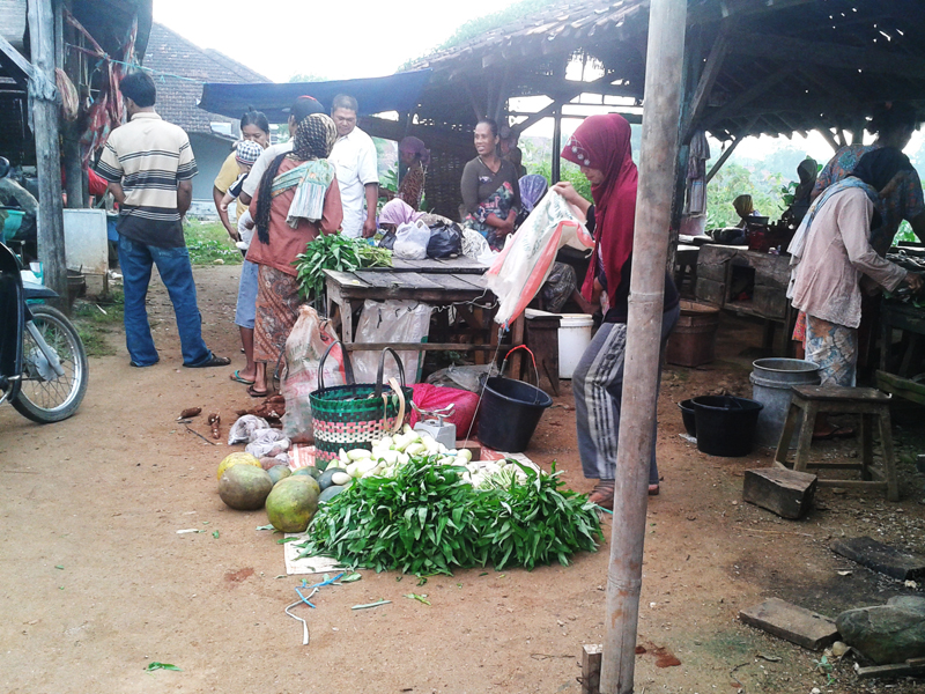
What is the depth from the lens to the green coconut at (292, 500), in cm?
341.0
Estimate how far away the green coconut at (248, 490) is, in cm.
365.4
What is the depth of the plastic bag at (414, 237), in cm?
591.4
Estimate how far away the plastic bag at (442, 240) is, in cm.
591.8
